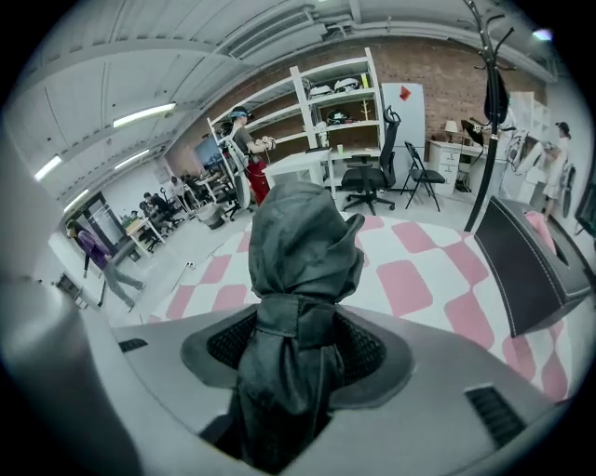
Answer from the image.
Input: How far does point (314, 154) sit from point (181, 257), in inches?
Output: Roughly 107.1 inches.
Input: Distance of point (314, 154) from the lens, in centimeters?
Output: Roughly 148.4 centimeters.
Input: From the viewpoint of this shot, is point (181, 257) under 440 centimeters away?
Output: Yes.
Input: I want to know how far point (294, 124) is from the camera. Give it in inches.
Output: Roughly 90.4 inches.
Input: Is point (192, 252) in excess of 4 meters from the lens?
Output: No.
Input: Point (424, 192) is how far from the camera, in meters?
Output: Roughly 1.695 meters.
